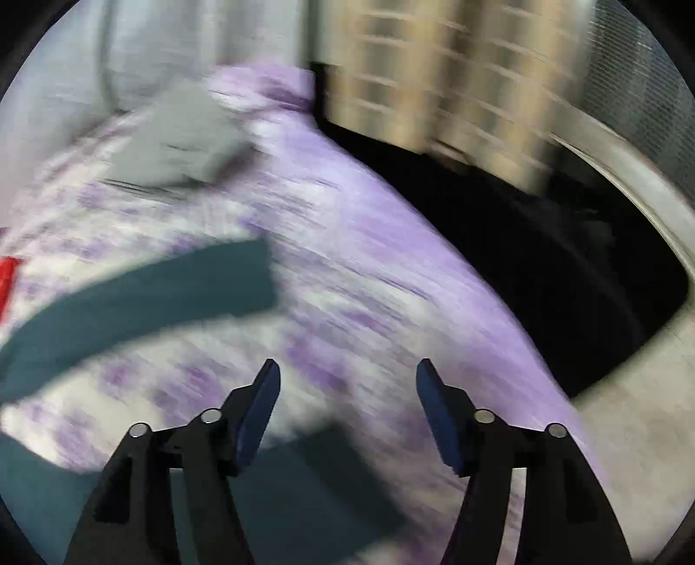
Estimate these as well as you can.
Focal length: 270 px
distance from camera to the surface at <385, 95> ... 0.241 m
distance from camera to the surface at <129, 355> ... 0.177 m
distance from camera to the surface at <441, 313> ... 0.222 m
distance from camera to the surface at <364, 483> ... 0.141 m
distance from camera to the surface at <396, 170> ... 0.315 m
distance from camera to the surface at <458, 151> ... 0.272 m
